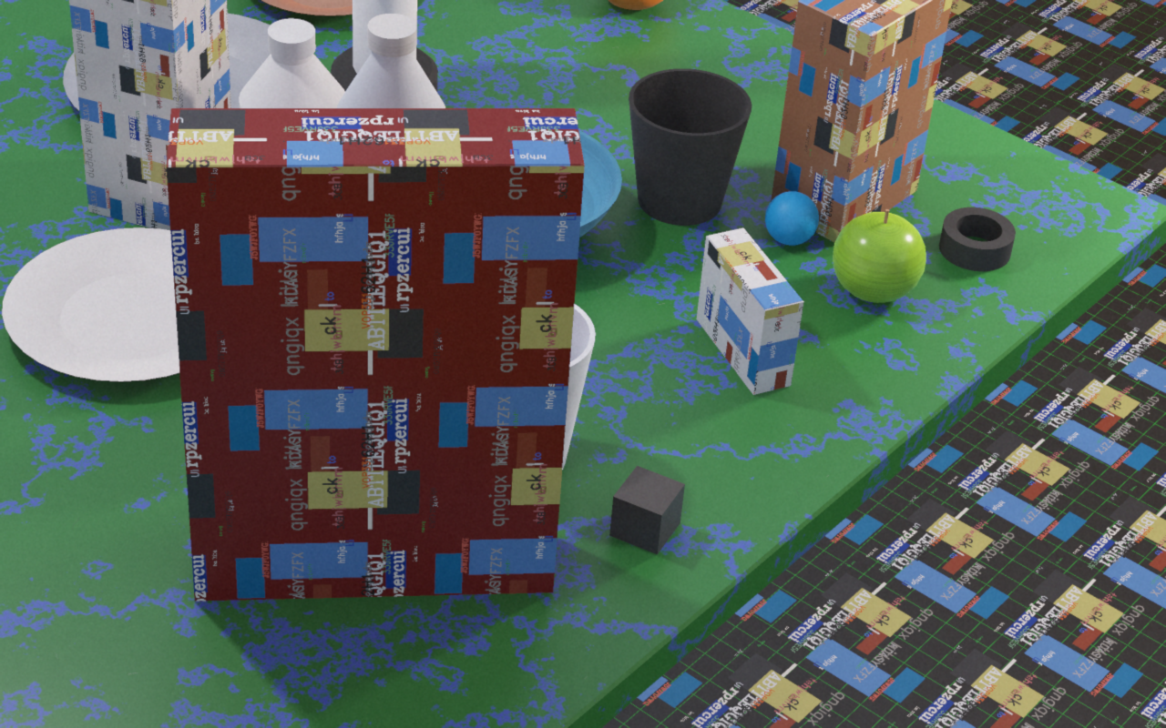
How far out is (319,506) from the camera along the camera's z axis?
4.109ft

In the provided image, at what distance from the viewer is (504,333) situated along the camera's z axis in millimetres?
1188

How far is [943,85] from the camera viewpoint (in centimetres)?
299.8

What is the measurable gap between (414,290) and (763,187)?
1.756ft

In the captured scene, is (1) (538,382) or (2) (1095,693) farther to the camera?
(2) (1095,693)

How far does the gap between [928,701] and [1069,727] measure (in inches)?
5.20

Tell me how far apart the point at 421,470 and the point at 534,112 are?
8.41 inches

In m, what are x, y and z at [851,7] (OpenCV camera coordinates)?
(0.178, -0.236, 1.515)

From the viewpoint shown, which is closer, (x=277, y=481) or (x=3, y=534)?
(x=277, y=481)

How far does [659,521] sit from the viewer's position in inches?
52.23

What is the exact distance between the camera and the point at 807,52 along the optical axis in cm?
153.3

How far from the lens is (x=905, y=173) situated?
162.4 centimetres

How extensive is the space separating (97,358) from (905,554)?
1082mm

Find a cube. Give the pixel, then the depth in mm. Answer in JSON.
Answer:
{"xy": [647, 510], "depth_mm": 1326}

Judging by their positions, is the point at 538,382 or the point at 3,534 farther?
the point at 3,534

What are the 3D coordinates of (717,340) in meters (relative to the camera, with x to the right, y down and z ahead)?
(0.088, -0.015, 1.495)

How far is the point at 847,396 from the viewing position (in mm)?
1467

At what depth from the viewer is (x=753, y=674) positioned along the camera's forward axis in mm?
2158
